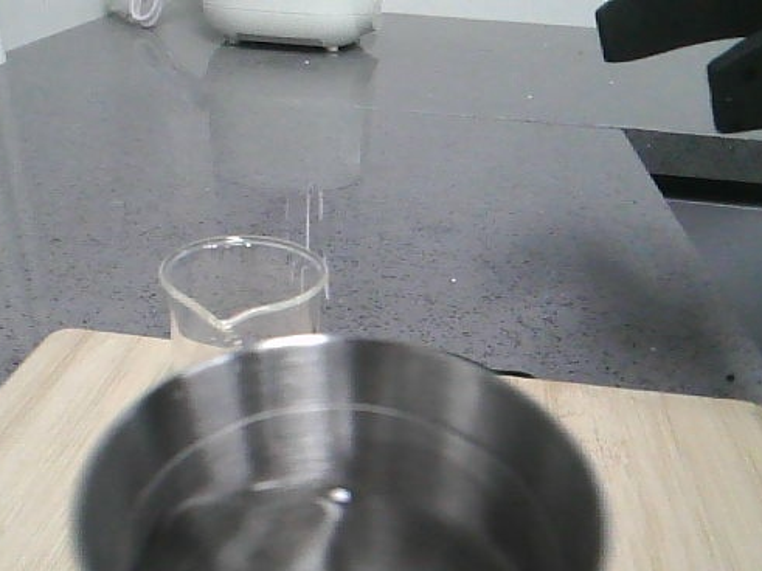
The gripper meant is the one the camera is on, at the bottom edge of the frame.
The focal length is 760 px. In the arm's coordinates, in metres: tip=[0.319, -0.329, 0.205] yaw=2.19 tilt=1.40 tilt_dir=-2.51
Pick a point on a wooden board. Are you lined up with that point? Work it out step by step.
Wooden board: pixel (728, 546)
Spot straight below the gripper: (345, 558)
Offset right in the image ~ 0.112 m
Offset up in the image ~ 0.080 m
Image right, in the arm's axes = (cos(yaw), sin(yaw)) = (cos(2.19), sin(2.19)) = (-0.580, 0.814)
Image up, in the arm's axes = (-sin(yaw), cos(yaw)) = (-0.814, -0.580)
Move = offset right * image right + offset up * image up = 0.112 * (-0.580, 0.814) + 0.080 * (-0.814, -0.580) = (-0.130, 0.045) m
Goal = tip + move = (0.319, -0.329) + (-0.130, 0.045) = (0.189, -0.284) m
Distance to move = sqrt((-0.130)**2 + 0.045**2) = 0.138 m
Lined up (within 0.02 m)? 0.138 >= 0.02, so no
